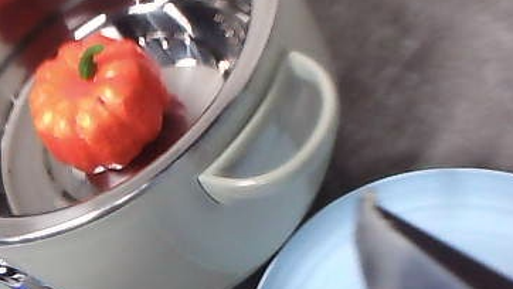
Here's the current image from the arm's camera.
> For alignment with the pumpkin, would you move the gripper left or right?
It's left for the pumpkin.
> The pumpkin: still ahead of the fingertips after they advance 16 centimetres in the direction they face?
Yes.
